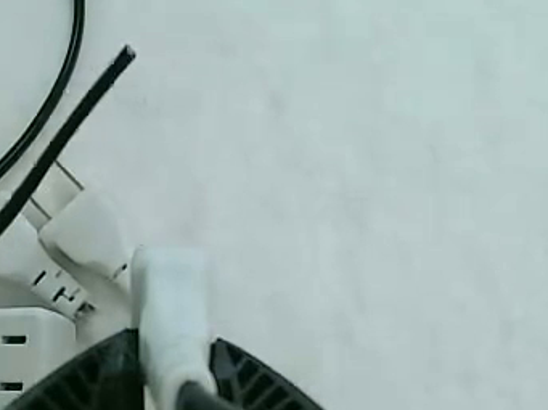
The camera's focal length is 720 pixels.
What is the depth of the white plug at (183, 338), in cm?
12.3
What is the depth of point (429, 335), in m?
0.193
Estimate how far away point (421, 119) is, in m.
0.208
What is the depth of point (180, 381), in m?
0.116
